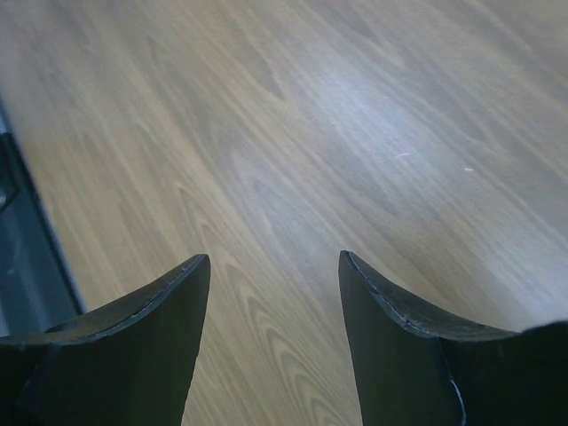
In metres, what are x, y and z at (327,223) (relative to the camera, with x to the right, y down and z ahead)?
(0.032, 0.006, 0.265)

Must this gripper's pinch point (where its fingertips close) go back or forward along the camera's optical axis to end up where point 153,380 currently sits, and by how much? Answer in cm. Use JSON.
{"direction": "back", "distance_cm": 6.1}

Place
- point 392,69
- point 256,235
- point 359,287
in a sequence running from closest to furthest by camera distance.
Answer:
1. point 359,287
2. point 392,69
3. point 256,235

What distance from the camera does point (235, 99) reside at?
31.4 centimetres

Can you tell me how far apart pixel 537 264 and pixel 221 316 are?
23.4 cm

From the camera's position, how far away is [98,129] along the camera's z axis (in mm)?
401

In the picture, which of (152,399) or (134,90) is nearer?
(152,399)

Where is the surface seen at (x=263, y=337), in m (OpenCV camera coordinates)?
(-0.018, 0.099, 0.283)

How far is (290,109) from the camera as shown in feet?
0.943

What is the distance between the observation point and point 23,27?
0.499m

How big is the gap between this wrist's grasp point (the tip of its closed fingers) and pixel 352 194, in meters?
0.126

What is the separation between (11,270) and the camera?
1.499 feet

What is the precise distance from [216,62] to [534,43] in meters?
0.249

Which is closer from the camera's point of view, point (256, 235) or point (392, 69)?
point (392, 69)

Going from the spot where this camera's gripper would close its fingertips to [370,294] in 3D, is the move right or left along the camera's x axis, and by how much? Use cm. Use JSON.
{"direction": "right", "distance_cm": 2.9}

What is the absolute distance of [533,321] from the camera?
20.2 centimetres

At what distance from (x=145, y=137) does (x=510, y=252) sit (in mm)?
339

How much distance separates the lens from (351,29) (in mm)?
268

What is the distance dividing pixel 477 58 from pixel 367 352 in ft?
0.705

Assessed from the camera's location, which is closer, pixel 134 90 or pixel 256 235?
pixel 256 235

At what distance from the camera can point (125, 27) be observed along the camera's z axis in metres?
0.394

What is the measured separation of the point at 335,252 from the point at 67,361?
0.218 meters

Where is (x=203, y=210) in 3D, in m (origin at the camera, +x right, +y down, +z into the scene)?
(-0.075, -0.004, 0.321)

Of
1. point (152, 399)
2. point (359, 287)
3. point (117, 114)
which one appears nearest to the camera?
point (152, 399)

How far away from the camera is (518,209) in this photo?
0.210 m

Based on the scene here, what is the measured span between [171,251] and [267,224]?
0.355ft

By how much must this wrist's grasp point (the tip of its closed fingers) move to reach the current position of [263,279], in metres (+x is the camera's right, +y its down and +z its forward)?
(-0.013, 0.033, 0.138)
